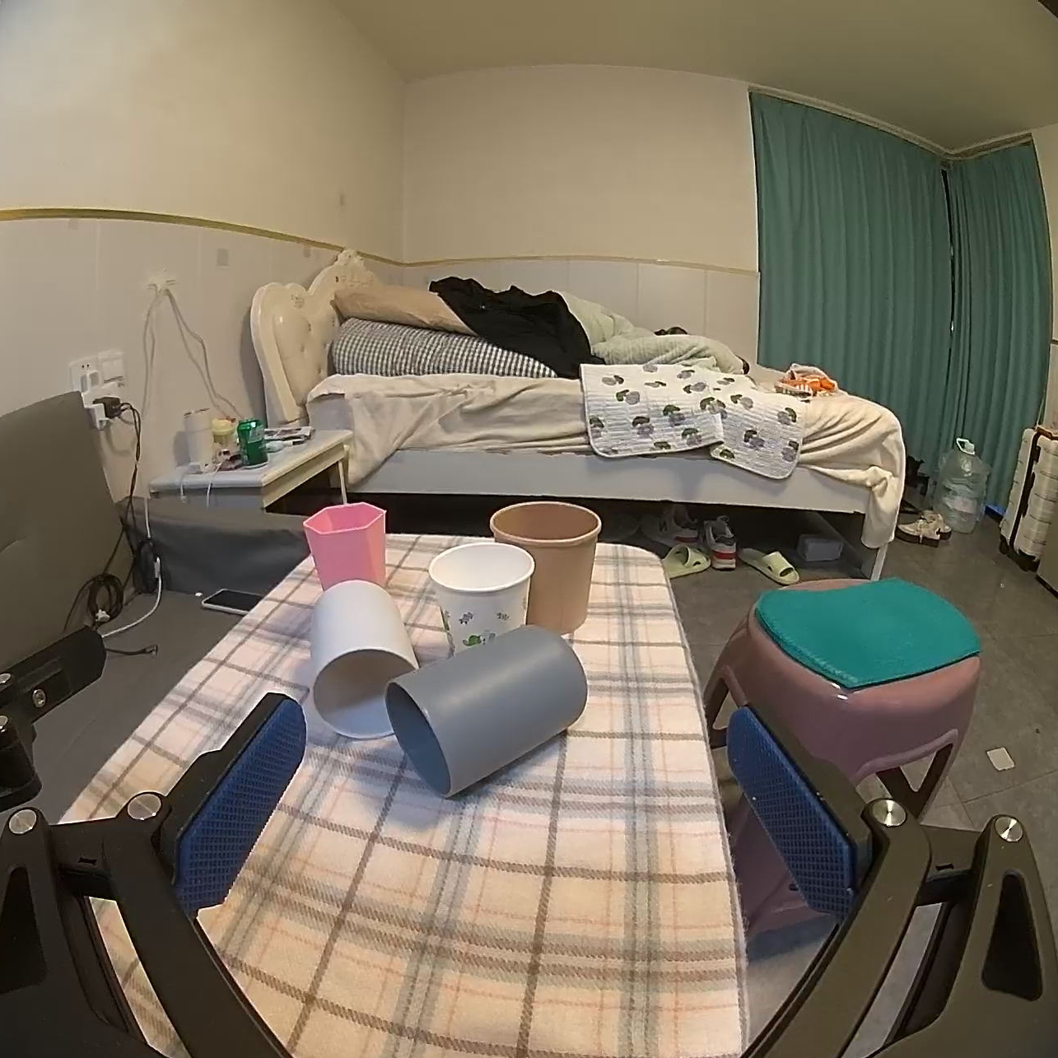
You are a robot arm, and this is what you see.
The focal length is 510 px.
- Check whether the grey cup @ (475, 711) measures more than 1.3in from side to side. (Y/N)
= Y
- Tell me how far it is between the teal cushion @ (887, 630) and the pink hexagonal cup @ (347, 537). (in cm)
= 56.5
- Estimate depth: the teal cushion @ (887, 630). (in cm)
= 46.1
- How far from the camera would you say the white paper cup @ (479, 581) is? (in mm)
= 346
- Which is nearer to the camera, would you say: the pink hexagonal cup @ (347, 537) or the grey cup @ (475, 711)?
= grey cup
